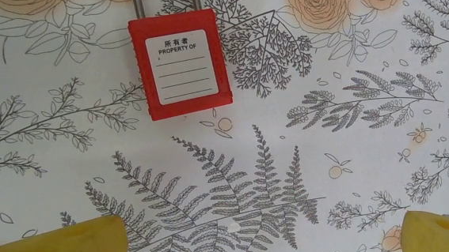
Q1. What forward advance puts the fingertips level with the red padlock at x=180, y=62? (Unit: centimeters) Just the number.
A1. 6.6

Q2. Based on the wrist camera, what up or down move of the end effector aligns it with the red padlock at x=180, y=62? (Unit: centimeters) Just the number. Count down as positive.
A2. -3.3

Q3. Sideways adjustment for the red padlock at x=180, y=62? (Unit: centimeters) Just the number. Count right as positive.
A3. -3.6

